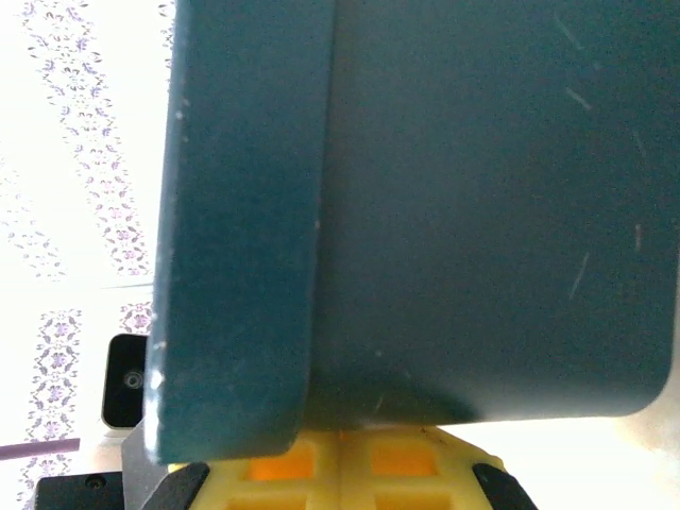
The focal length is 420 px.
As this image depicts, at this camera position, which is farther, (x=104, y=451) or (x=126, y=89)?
(x=126, y=89)

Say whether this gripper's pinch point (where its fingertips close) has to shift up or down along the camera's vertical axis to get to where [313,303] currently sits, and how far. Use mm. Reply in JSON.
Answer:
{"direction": "up", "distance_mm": 29}

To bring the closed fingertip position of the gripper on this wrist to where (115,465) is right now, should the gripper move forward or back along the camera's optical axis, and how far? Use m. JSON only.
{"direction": "forward", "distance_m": 0.070}

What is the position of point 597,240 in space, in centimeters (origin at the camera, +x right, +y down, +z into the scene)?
(4.3, -0.3, 7.0)

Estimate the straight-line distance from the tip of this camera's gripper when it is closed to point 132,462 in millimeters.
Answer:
77

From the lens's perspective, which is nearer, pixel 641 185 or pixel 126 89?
pixel 641 185

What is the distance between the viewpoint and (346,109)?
61mm

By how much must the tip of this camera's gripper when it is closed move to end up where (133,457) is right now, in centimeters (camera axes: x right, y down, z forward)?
(-6.4, 2.5, 3.3)

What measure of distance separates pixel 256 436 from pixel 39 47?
54.3 cm

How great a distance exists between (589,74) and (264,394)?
7.2cm

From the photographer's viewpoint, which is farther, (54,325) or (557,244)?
(54,325)

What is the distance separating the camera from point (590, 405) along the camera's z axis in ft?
0.244

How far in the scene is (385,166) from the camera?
63mm

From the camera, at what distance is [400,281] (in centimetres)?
6.4

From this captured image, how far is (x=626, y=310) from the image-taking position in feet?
0.237

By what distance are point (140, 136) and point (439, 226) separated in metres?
0.591

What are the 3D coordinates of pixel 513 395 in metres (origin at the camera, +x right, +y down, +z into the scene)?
(0.029, 0.023, 0.070)

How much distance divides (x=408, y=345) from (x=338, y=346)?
11 millimetres

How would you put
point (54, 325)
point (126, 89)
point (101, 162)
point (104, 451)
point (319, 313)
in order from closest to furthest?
point (319, 313), point (104, 451), point (126, 89), point (101, 162), point (54, 325)

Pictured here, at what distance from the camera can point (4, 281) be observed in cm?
74.0

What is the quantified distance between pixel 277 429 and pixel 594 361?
0.055 m

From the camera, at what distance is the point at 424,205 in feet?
0.210

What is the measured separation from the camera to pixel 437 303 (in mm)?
65

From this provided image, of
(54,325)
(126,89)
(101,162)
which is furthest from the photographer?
(54,325)

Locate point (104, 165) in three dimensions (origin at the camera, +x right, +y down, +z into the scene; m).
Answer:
(-0.331, -0.133, 0.583)

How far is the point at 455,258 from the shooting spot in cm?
6.5
